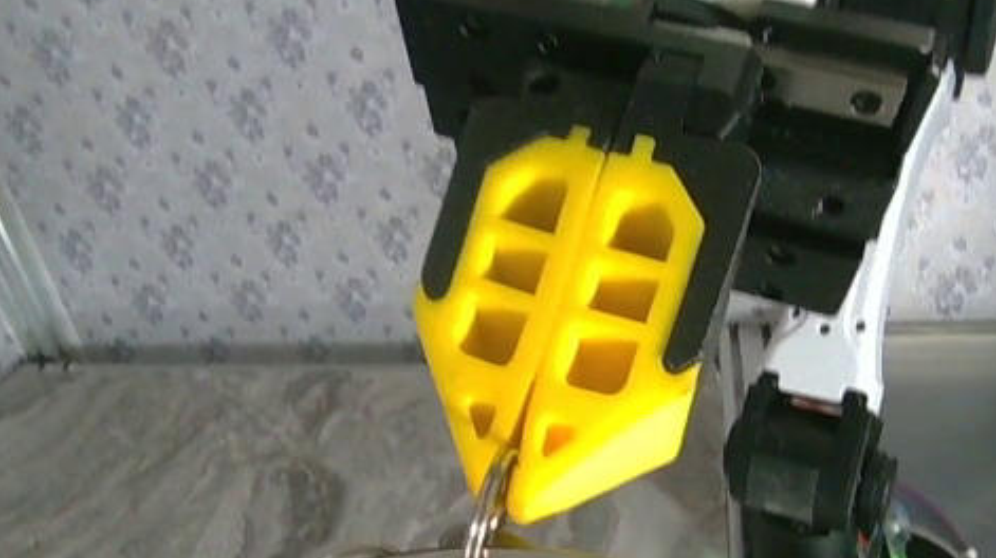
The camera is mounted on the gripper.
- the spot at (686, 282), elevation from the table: 357 mm
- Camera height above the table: 422 mm
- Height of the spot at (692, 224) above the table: 364 mm
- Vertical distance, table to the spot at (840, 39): 385 mm
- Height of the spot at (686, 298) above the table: 355 mm
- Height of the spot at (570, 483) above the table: 330 mm
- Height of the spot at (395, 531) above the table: 0 mm
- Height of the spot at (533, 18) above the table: 392 mm
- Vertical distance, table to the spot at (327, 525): 0 mm
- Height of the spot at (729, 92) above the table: 381 mm
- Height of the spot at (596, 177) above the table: 371 mm
